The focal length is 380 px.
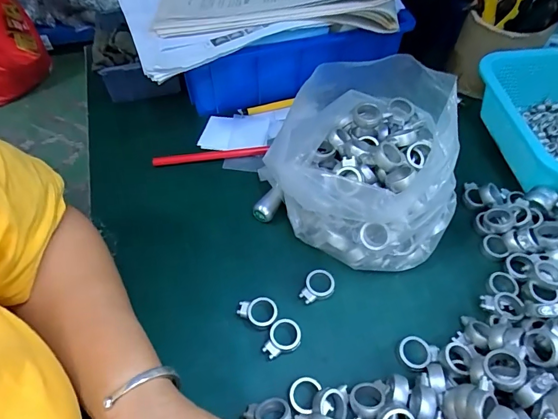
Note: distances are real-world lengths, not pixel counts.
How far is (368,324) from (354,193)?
115 mm

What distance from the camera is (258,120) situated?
464mm

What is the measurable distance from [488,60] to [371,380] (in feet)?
1.194

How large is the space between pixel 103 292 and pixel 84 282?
0.014m

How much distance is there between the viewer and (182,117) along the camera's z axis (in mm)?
481

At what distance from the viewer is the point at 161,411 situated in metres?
0.197

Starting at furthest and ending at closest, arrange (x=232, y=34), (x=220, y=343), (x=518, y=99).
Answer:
1. (x=518, y=99)
2. (x=232, y=34)
3. (x=220, y=343)

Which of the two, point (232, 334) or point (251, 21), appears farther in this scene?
point (251, 21)

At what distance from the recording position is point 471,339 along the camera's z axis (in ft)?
1.005

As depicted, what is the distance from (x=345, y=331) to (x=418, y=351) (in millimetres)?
60

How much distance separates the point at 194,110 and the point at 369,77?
0.761 ft

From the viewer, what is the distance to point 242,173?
0.424 metres

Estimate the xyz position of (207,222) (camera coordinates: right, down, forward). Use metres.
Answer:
(-0.074, 0.013, 0.393)

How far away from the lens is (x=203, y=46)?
41.2 centimetres

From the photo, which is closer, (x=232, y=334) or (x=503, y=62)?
(x=232, y=334)

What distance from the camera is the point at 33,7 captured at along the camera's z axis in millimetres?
2216

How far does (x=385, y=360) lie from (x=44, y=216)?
0.276 meters

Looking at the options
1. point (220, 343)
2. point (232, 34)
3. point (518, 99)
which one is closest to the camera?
point (220, 343)

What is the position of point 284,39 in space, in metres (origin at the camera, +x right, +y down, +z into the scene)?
(0.006, -0.191, 0.423)

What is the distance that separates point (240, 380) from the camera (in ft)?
0.977

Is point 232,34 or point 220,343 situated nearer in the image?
point 220,343

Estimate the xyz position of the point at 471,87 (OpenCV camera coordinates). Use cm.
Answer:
(24.9, -15.8, 49.0)

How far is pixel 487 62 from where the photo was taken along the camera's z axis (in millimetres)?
422
